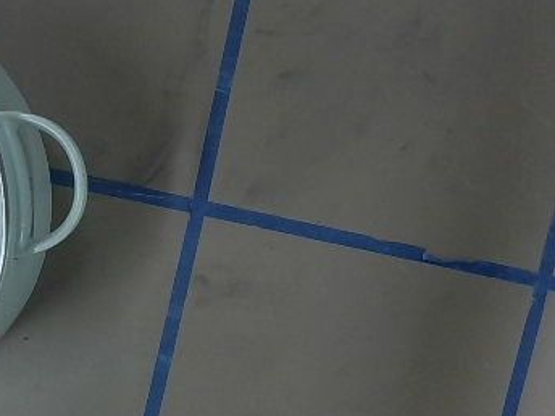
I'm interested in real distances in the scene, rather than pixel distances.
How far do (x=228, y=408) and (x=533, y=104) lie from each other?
285mm

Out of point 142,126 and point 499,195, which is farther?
point 499,195

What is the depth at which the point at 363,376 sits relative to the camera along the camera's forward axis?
0.511 metres

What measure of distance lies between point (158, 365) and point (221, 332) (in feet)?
0.155

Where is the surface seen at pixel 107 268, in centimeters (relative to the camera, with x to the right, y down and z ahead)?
(-11.2, 4.0, 48.2)

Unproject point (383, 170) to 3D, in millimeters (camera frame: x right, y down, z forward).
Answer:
(69, -25, 501)

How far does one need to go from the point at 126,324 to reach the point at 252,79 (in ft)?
0.594

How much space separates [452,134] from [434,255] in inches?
3.18

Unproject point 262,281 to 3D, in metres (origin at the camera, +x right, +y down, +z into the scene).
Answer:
(-0.010, 0.049, 0.496)

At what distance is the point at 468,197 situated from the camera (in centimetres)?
51.0

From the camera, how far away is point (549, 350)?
52.7cm

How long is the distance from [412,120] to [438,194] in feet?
0.171

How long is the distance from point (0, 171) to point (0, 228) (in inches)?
1.09

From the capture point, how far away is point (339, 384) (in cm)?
50.9

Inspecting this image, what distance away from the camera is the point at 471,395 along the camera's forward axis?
0.522 m

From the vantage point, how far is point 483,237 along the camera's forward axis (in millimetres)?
514

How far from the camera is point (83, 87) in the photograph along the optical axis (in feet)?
1.545

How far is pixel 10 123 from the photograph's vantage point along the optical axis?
36.1cm

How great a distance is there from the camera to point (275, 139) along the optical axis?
490 mm

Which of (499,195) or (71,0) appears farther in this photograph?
(499,195)
